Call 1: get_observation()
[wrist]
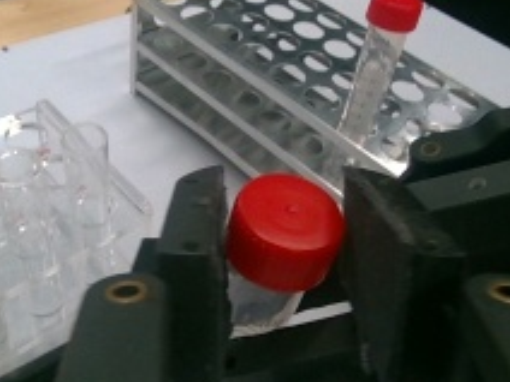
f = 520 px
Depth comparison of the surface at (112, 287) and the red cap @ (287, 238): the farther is the red cap @ (287, 238).
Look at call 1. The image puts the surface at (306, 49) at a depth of 0.296m.
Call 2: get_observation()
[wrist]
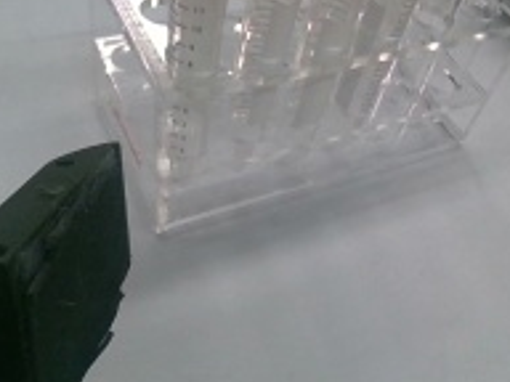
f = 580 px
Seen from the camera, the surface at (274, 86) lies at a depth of 0.190m.
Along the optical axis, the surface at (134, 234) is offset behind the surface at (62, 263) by 0.145m.
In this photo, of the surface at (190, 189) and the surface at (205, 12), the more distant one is the surface at (190, 189).
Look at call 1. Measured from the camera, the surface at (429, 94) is 0.286m away.
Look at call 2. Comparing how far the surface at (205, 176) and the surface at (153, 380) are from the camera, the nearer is the surface at (153, 380).
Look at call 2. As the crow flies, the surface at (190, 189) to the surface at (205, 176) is 0.009m.
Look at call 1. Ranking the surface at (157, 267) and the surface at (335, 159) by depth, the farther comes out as the surface at (335, 159).
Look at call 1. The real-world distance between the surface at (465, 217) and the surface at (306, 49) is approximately 0.196m.
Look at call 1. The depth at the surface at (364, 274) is 0.090m.
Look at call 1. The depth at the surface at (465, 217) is 0.121m.
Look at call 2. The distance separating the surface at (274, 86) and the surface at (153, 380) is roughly 0.102m.
